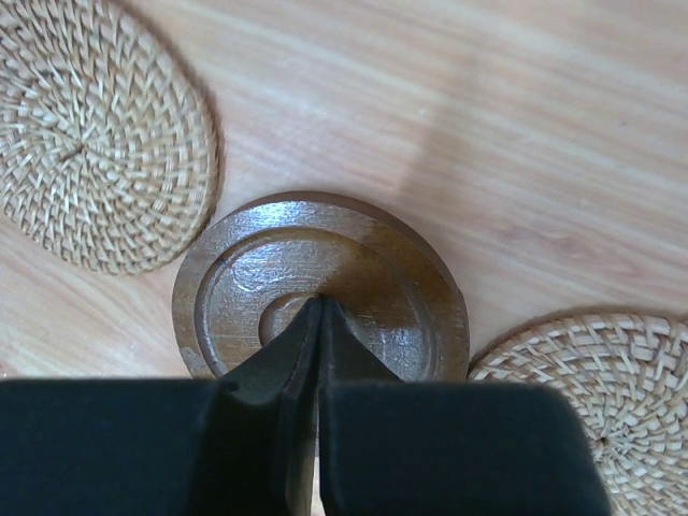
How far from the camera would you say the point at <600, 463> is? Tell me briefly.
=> 15.2 cm, roughly.
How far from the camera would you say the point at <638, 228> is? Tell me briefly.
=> 12.2 cm, roughly.
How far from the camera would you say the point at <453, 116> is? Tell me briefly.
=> 12.1 cm, roughly.
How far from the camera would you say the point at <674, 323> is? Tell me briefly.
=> 12.8 cm, roughly.
